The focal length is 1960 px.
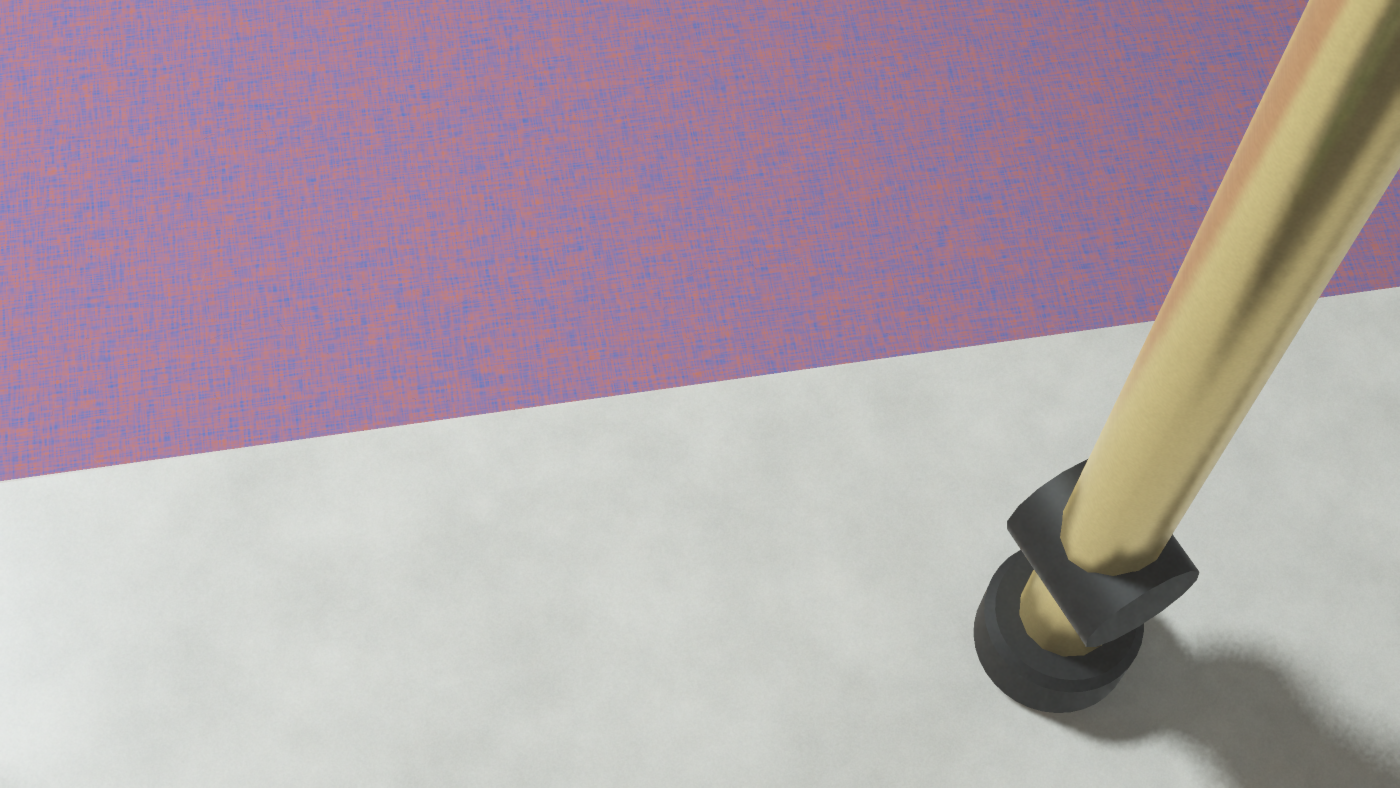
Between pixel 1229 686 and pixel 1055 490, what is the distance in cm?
16.3

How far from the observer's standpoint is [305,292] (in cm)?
166.3

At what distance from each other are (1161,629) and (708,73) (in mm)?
1020

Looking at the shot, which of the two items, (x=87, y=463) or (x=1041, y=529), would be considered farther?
(x=87, y=463)

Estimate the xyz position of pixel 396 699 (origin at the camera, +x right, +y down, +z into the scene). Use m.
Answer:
(-0.130, 0.130, 0.839)

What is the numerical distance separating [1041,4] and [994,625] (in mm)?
1130

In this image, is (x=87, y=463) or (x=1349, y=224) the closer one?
(x=1349, y=224)

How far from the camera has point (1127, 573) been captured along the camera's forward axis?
0.744 metres

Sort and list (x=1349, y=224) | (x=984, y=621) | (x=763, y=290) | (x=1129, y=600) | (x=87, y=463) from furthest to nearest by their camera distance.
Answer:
(x=763, y=290) > (x=87, y=463) > (x=984, y=621) > (x=1129, y=600) > (x=1349, y=224)

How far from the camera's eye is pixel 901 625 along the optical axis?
86.5 centimetres

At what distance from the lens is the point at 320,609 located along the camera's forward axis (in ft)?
2.808

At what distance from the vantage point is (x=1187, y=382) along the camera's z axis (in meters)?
0.612

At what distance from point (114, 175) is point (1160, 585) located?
1211mm

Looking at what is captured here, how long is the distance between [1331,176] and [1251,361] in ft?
0.328

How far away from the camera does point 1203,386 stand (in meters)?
0.610

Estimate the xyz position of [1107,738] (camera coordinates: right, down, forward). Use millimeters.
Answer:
(175, 148, 845)

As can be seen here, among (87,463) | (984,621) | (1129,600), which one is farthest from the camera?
(87,463)

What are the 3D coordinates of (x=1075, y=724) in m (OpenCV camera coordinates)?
(0.162, 0.142, 0.847)

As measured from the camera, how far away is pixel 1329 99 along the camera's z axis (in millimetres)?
482

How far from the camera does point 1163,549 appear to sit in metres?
0.751

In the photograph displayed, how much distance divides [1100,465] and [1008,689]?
0.588 ft

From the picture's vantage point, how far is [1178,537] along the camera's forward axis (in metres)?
0.891
